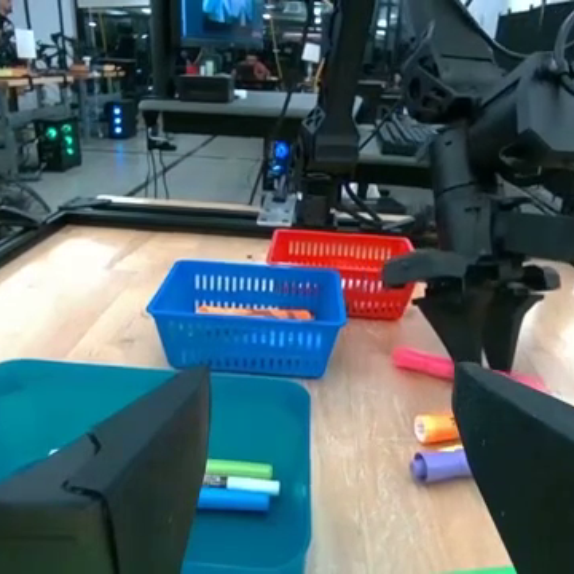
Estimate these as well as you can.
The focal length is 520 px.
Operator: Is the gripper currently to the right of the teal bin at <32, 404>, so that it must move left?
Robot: Yes
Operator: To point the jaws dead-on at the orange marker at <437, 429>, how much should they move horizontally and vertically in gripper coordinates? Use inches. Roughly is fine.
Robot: To center the orange marker at <437, 429> on the tool axis, the gripper moves 4 inches right and 6 inches down.
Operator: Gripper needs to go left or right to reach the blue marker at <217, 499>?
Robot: To line up with the blue marker at <217, 499>, the gripper must shift left.
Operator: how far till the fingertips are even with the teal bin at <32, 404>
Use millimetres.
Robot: Looking down the gripper's axis, the fingertips are behind the teal bin at <32, 404> by 165 millimetres.
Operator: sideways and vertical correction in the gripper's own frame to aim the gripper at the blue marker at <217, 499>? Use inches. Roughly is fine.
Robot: To center the blue marker at <217, 499> on the tool axis, the gripper moves 2 inches left and 6 inches down.
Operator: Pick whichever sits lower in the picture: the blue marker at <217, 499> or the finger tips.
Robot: In the picture, the blue marker at <217, 499> appears lower than the finger tips.
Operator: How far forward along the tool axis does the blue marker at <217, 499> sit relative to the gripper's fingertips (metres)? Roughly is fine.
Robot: Ignoring sideways offset, the blue marker at <217, 499> is ahead of the fingertips along the gripper's axis by 0.13 metres.
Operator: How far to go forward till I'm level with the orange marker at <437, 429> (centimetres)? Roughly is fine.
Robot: Along the tool axis, the orange marker at <437, 429> sits beyond the tool tip by 20 centimetres.
